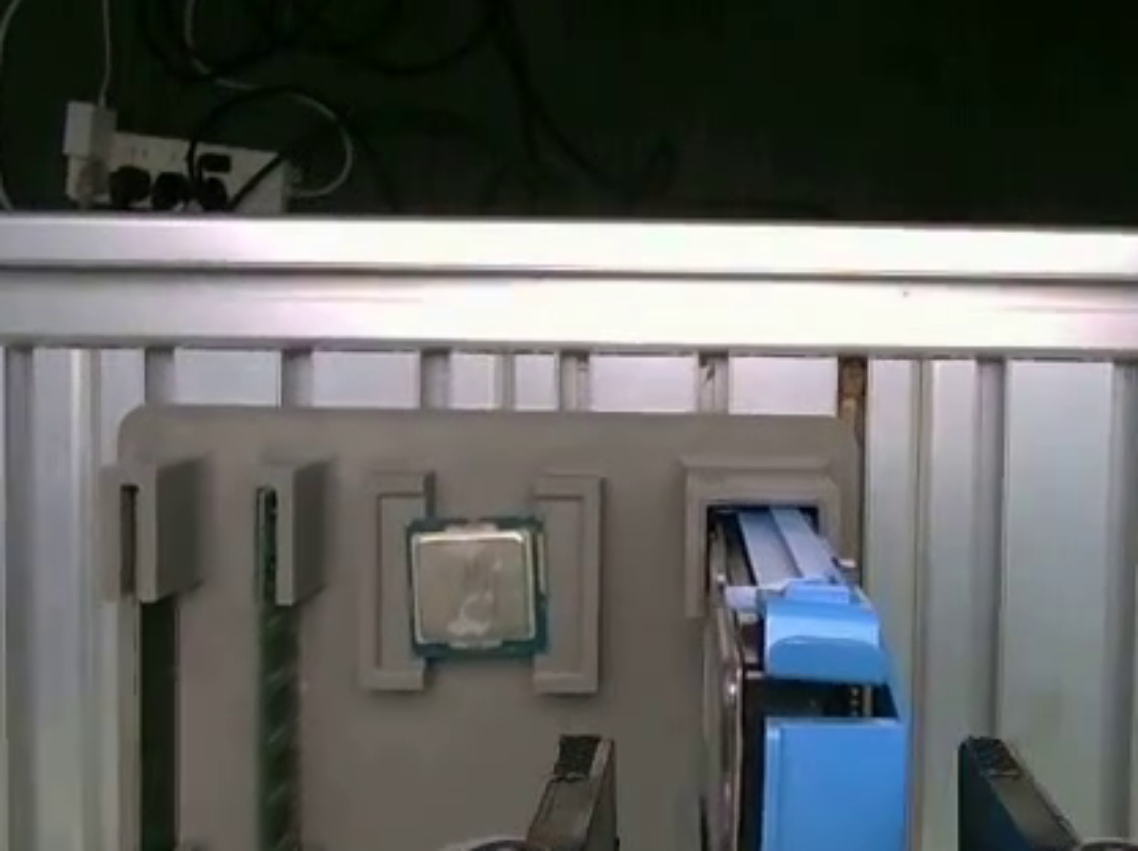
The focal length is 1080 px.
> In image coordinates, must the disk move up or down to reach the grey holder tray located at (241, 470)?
up
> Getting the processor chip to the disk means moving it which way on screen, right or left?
right
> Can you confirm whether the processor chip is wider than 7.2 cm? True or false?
false
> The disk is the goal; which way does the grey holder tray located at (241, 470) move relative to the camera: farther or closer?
closer
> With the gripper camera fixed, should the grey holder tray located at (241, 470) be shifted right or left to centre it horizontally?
right
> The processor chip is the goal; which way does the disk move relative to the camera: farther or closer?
farther
